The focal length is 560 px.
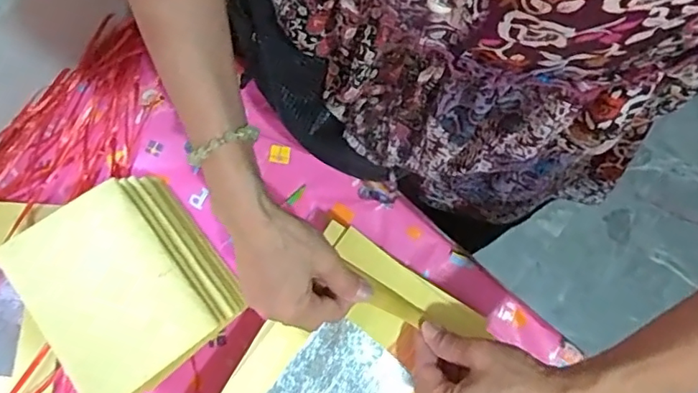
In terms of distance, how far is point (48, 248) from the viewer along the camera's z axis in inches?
18.53

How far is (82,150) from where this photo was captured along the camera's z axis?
59.1cm

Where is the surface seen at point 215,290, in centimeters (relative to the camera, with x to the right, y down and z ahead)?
(-12.2, 8.4, 51.8)

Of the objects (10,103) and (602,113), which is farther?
(10,103)

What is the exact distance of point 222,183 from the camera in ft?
1.286

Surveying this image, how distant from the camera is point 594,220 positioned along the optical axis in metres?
1.303

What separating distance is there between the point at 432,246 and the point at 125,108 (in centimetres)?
35.4

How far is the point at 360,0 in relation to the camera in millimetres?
329

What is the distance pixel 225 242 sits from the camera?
58.4 cm

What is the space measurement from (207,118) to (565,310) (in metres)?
1.154

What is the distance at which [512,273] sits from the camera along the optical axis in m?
1.330

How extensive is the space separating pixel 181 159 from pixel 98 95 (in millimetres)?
110

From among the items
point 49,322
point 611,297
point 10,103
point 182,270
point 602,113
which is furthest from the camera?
point 611,297

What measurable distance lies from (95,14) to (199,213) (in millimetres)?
234

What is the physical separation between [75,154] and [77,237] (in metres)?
0.148

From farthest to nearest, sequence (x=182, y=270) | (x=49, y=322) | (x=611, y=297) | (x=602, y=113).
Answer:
1. (x=611, y=297)
2. (x=182, y=270)
3. (x=49, y=322)
4. (x=602, y=113)

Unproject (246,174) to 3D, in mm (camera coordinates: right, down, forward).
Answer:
(-71, -16, 389)

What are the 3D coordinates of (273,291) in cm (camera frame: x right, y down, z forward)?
(-5.6, 6.8, 41.6)

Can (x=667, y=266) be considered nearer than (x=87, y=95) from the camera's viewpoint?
No

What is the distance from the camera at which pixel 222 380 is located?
56.3 cm

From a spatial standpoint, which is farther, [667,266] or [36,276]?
[667,266]

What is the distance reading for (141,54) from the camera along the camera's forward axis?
1.928ft

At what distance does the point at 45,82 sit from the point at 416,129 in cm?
40.9
